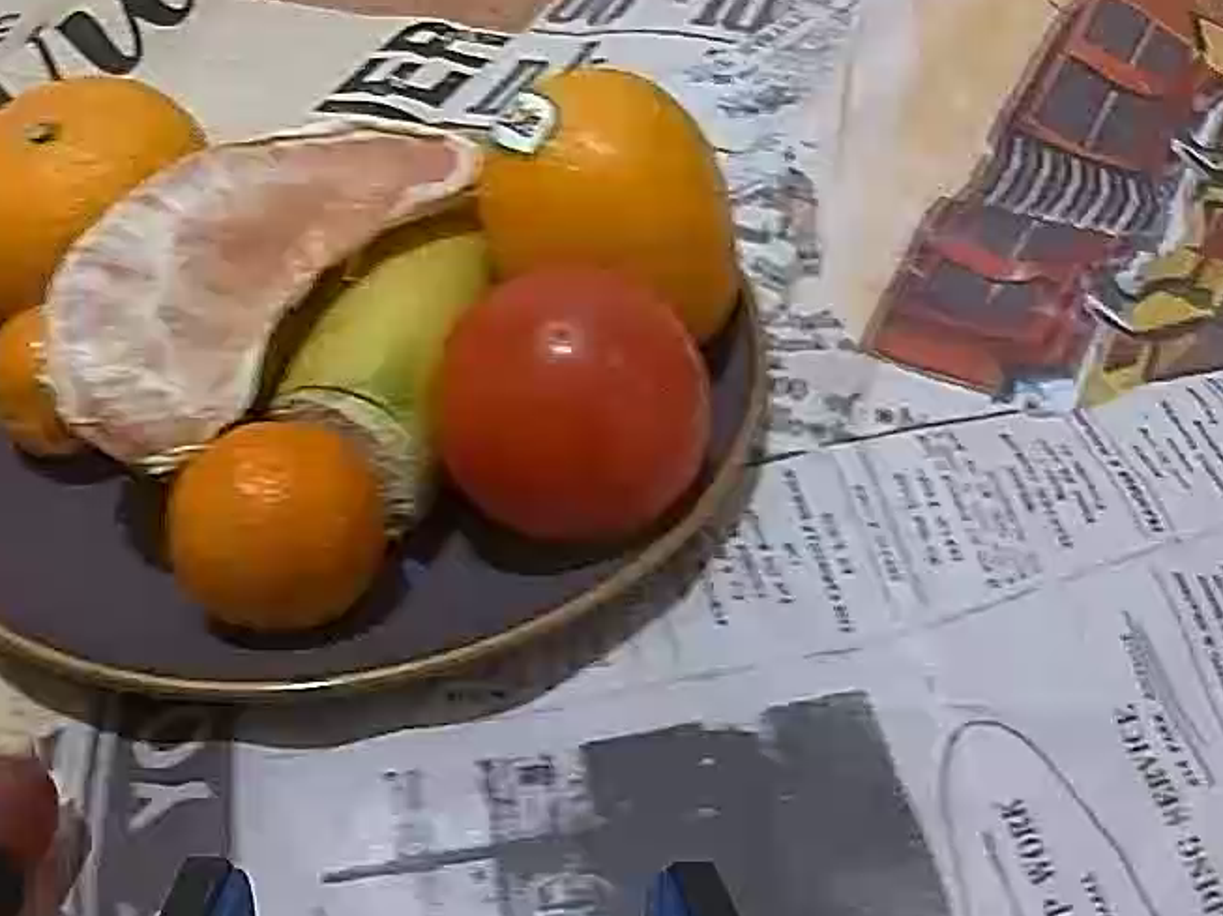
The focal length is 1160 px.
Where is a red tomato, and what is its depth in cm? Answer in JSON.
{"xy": [572, 409], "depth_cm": 18.8}
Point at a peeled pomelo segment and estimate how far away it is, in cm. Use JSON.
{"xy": [167, 308], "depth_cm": 20.1}
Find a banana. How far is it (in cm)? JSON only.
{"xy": [364, 368], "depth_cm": 21.0}
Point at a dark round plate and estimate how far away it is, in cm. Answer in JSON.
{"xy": [30, 553], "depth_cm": 22.5}
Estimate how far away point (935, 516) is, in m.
0.217
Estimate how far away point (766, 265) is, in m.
0.270
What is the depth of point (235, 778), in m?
0.193
